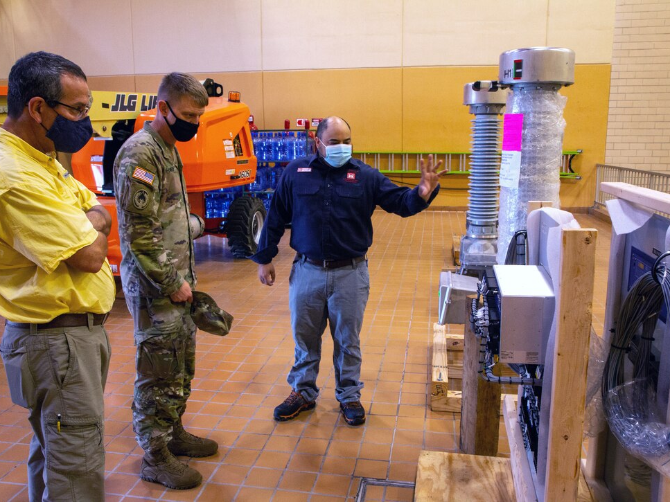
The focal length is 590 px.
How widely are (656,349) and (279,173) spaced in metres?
8.97

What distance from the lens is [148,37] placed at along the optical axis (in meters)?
13.1

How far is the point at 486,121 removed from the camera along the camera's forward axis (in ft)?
17.9

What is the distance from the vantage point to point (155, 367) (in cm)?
284

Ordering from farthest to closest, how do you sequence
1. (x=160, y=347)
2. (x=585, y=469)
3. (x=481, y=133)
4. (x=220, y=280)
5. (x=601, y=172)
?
(x=601, y=172) > (x=220, y=280) > (x=481, y=133) > (x=160, y=347) > (x=585, y=469)

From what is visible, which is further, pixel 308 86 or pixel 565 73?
pixel 308 86

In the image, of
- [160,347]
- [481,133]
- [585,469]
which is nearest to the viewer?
[585,469]

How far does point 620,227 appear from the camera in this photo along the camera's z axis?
2.05 m

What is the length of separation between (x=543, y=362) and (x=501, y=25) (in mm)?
11291

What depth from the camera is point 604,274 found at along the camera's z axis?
276 inches

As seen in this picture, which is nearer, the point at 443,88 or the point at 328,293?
the point at 328,293

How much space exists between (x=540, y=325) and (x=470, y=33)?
11.3m

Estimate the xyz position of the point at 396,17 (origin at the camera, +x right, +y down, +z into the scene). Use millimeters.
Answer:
(1274, -4826, 12129)

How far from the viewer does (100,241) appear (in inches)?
81.0

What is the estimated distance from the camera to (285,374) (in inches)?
169

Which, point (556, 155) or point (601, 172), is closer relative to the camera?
point (556, 155)

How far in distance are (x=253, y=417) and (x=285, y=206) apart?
52.1 inches

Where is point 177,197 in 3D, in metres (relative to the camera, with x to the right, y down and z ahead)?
(-0.77, -0.26, 2.88)

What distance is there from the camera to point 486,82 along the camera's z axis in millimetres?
4558

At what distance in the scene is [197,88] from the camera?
9.32 ft

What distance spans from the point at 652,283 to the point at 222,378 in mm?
3125

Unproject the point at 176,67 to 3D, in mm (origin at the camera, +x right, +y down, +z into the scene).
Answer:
(-3582, -4145, 13231)

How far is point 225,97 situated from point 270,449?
209 inches
